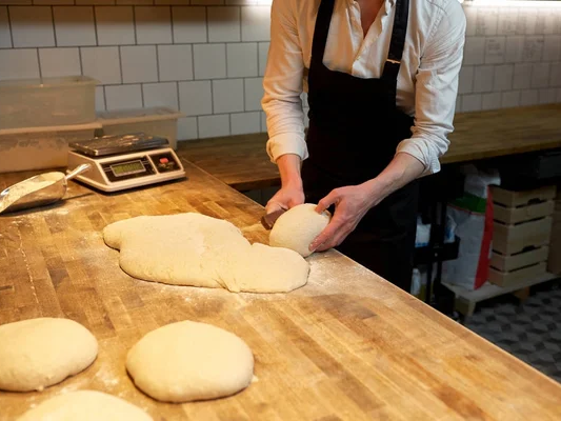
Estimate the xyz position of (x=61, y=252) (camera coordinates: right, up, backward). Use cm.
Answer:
(-46, -9, -127)

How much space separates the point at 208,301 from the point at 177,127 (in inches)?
54.3

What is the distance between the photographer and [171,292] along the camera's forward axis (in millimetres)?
1095

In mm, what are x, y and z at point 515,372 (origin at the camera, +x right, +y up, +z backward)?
(328, -226, -828)

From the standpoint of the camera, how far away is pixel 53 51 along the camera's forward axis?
6.83 ft

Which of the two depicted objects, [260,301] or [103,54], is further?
[103,54]

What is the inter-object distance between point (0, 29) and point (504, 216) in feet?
6.81

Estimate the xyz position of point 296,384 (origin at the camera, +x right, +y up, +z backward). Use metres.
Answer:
(0.02, -0.24, -0.81)

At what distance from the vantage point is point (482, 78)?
2984 millimetres

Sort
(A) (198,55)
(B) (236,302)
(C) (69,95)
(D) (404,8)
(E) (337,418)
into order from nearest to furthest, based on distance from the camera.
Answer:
(E) (337,418) → (B) (236,302) → (D) (404,8) → (C) (69,95) → (A) (198,55)

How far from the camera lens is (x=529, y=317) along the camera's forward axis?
2.67 metres

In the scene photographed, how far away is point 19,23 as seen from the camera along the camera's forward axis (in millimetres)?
2017

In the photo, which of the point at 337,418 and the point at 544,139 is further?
the point at 544,139

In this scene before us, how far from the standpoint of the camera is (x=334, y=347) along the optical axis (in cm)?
90

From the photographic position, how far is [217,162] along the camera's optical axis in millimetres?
2090

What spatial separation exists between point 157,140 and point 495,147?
1.29 metres

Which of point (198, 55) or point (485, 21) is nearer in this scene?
point (198, 55)

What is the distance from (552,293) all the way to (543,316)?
0.27m

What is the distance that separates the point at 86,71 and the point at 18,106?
0.37m

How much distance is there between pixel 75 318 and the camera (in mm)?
996

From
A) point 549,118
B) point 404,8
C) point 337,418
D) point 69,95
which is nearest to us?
point 337,418

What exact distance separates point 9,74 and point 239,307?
1.46m

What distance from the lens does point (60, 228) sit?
1.41 metres
